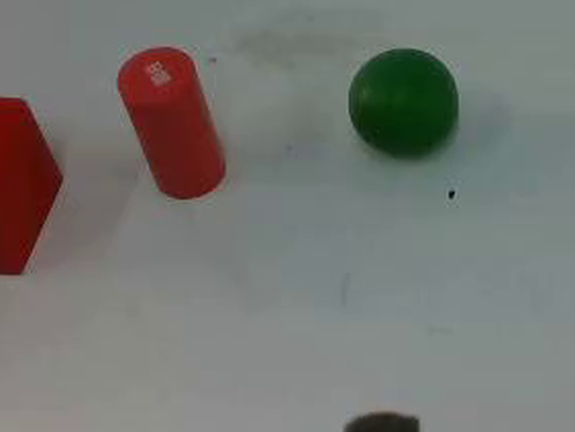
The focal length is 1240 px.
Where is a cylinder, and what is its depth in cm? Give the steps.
Pixel: (162, 94)
Edges: (138, 134), (209, 111)
Size in pixels = sqrt((209 - 138)^2 + (134 - 111)^2) = 75 px
True size ≈ 2.7 cm
Distance from the camera = focal length * true size / size in pixels = 1240 * 2.7 / 75 = 44.6 cm
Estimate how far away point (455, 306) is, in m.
0.455
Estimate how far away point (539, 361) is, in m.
0.439
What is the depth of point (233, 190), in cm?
49.4
